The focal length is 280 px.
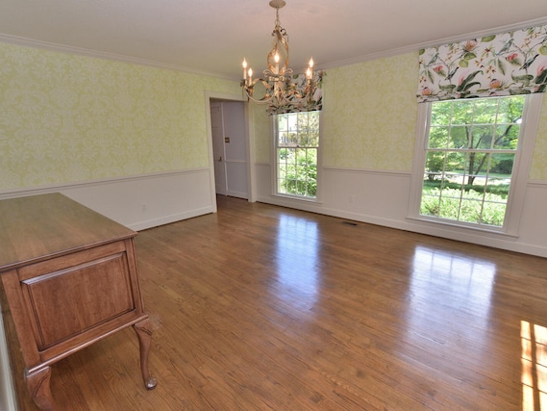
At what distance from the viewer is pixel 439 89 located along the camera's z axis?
11.1 feet

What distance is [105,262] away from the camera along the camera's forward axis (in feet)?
4.28

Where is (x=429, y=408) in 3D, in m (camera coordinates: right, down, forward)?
(0.79, 1.03, 1.42)

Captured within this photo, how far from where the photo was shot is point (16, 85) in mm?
2988

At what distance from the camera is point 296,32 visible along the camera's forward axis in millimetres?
2975

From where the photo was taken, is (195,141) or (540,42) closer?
(540,42)

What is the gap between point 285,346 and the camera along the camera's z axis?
73.6 inches

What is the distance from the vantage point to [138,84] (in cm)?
387

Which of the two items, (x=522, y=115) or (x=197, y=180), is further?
(x=197, y=180)

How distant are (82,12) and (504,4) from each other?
3.63m

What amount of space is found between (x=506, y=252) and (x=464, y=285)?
46.4 inches

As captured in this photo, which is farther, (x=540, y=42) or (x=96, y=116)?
(x=96, y=116)

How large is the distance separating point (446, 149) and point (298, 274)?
250cm

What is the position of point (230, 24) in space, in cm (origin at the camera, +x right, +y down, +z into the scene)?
(-42, -175, 270)

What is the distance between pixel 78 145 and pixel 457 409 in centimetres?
431

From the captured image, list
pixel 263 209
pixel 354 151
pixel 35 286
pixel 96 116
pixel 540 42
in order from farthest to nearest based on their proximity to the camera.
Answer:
pixel 263 209 → pixel 354 151 → pixel 96 116 → pixel 540 42 → pixel 35 286

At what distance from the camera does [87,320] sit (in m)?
1.30

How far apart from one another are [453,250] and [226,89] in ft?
14.1

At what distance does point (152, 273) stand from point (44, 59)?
269 cm

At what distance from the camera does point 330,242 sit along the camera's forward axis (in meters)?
3.66

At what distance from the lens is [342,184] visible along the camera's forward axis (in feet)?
15.1

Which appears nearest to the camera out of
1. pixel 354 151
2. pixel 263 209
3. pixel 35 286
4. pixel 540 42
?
pixel 35 286

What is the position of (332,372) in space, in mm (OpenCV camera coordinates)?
(345, 984, 1648)
